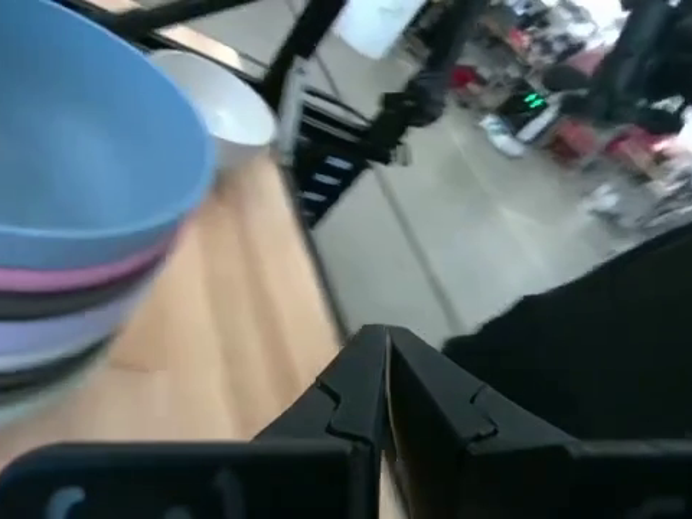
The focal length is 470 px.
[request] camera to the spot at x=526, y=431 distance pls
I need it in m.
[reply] 0.059
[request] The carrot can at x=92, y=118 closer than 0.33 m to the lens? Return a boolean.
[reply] carrot can not found
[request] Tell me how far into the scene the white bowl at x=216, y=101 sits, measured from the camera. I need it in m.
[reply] 0.554
